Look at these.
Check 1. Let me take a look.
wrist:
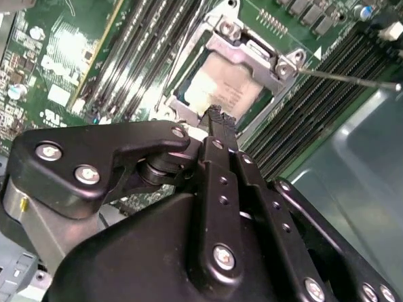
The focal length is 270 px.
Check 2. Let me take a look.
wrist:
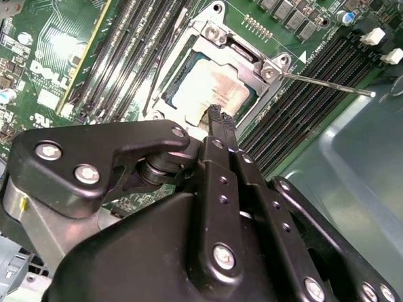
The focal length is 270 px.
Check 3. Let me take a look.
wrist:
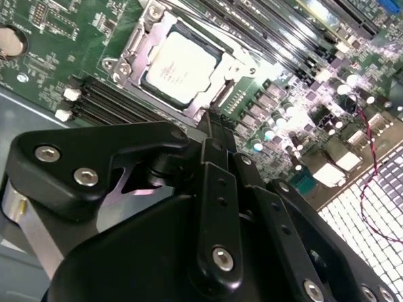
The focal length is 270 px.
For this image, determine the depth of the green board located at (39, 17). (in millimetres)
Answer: 181 millimetres.
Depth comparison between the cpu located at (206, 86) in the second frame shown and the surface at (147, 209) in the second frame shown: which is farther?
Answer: The cpu located at (206, 86) in the second frame shown.
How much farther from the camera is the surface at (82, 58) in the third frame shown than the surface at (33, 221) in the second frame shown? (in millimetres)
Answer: 129 millimetres.
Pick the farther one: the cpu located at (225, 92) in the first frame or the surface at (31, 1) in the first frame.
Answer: The cpu located at (225, 92) in the first frame.
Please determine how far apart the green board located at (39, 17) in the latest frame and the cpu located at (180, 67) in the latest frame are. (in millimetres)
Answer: 103 millimetres.
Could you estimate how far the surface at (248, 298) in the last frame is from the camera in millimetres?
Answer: 65 millimetres.
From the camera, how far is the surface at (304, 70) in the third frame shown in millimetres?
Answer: 200 millimetres.
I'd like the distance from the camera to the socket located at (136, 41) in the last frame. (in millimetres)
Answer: 186 millimetres.
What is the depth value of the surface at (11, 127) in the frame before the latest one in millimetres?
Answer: 199 millimetres.
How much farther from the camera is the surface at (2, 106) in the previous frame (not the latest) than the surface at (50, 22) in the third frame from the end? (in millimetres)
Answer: 28 millimetres.
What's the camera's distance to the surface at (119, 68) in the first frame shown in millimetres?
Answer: 175 millimetres.
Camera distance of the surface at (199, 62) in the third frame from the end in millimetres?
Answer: 176 millimetres.
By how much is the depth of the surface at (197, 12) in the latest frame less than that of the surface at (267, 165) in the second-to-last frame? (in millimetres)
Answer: 44 millimetres.
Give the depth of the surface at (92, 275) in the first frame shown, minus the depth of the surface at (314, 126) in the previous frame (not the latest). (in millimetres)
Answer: -152 millimetres.
